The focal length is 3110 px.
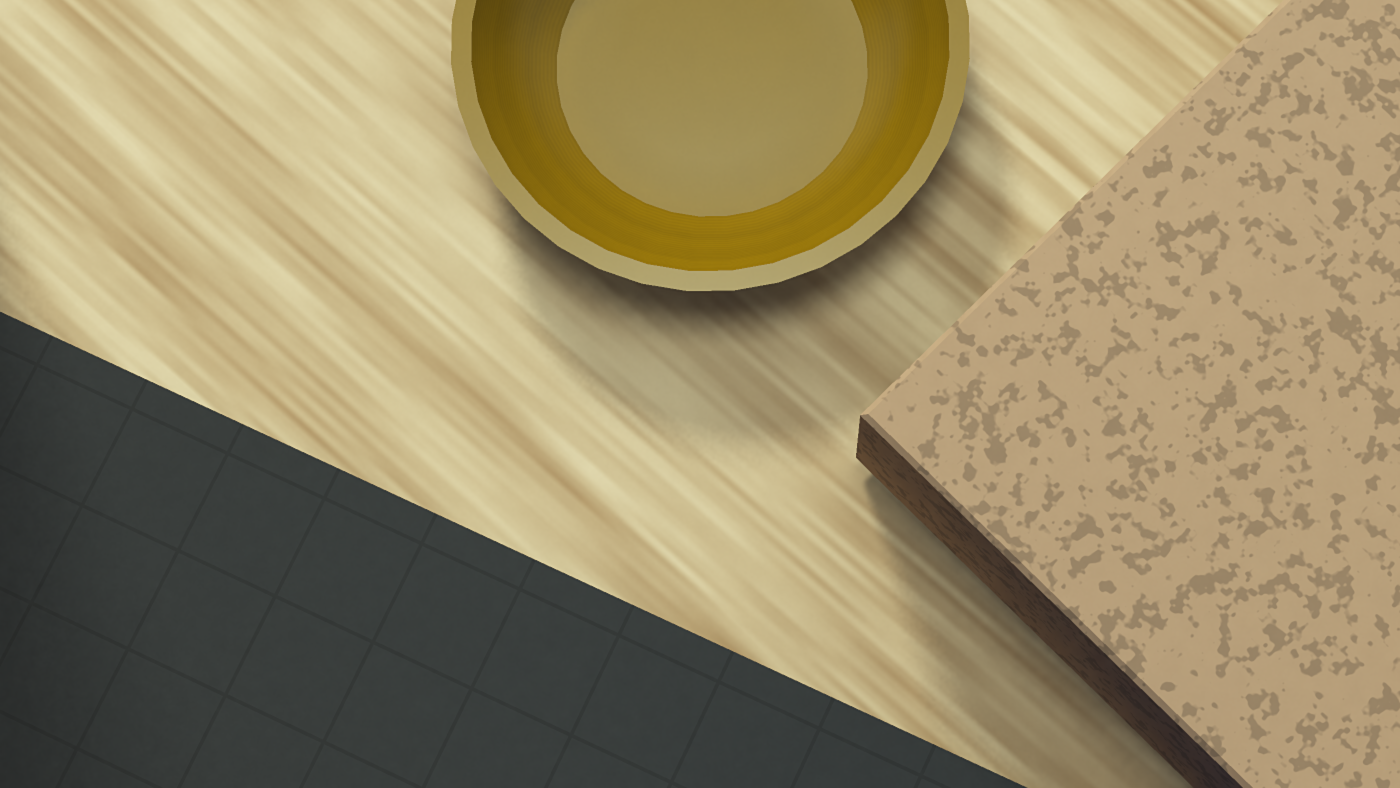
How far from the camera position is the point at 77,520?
1.512 feet

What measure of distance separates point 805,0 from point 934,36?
0.023 metres

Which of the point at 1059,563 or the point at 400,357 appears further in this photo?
the point at 400,357

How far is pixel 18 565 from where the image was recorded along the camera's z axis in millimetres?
460

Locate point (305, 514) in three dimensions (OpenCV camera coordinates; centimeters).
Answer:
(-5.8, 1.8, 46.0)

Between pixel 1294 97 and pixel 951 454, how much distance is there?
0.232 feet

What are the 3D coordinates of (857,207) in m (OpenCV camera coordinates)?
(0.023, -0.027, 0.457)

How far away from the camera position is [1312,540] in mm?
423

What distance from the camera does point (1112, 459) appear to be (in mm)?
426

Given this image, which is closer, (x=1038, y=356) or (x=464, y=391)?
(x=1038, y=356)

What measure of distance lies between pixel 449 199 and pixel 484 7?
1.18 inches

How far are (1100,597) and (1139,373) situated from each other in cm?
3.2

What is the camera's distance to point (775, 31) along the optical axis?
0.472 meters

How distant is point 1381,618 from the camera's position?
421mm

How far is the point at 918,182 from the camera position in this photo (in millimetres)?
453

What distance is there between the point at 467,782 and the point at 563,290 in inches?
2.96

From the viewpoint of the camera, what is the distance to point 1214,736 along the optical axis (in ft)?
1.371

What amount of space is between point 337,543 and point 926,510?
0.286ft

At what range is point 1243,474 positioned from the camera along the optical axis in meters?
0.425

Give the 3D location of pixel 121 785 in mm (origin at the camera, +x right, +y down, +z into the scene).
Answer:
(-84, 57, 452)
